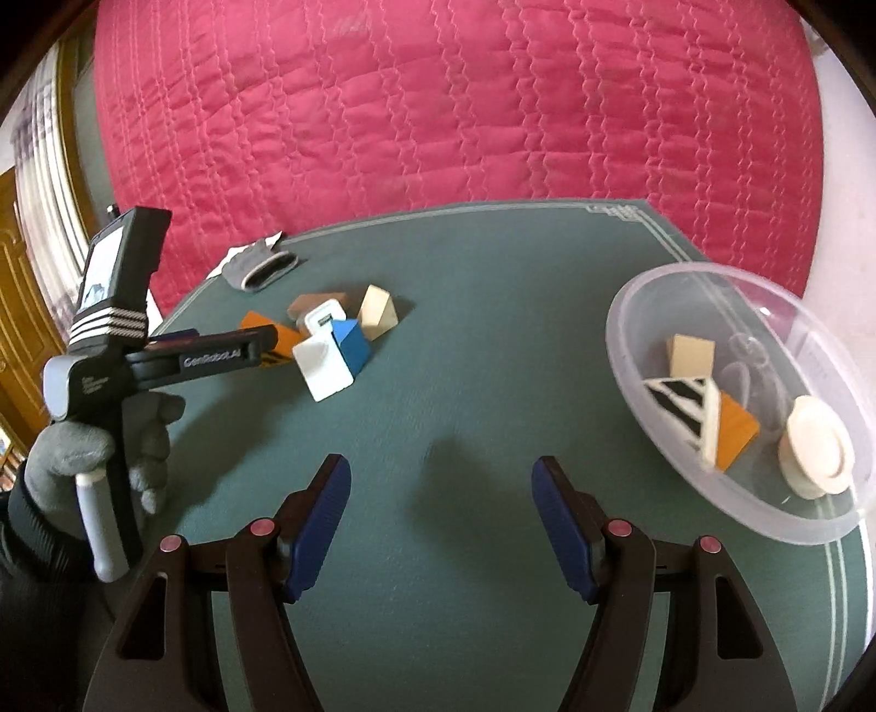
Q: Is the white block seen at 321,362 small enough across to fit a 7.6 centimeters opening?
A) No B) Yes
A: B) Yes
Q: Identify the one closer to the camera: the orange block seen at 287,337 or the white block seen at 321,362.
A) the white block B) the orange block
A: A) the white block
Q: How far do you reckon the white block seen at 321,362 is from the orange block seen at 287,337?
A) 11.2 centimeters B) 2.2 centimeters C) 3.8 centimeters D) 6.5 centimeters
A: D) 6.5 centimeters
